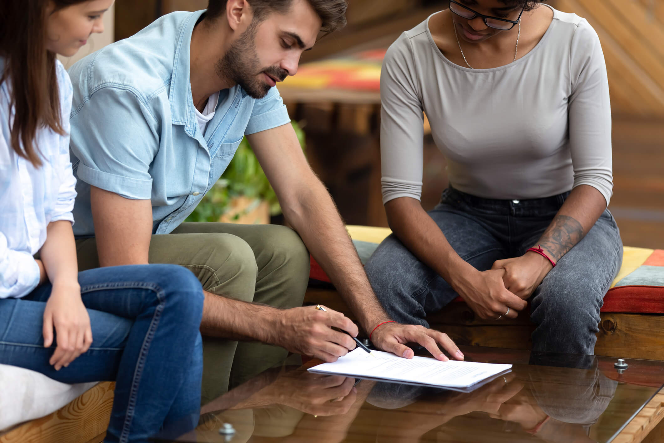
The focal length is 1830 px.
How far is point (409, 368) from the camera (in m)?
3.489
